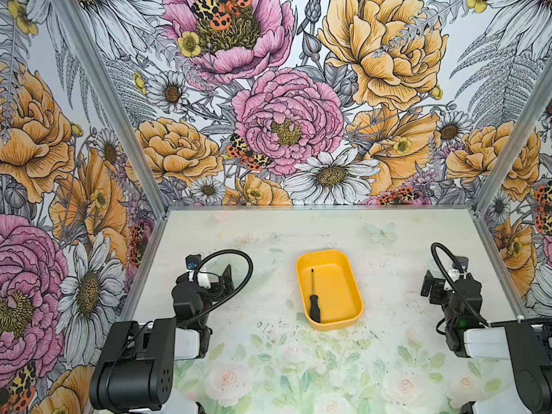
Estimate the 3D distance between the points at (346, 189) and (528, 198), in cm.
56.9
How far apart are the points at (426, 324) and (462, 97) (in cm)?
65.8
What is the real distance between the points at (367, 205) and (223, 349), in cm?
73.3
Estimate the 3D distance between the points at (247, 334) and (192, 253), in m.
0.28
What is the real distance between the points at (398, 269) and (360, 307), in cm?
26.0
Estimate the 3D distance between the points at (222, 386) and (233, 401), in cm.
4.6
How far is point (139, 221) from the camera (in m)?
1.13
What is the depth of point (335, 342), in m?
0.92
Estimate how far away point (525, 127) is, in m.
1.00
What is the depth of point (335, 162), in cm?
113.3
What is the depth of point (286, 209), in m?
1.26
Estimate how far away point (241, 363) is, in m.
0.88
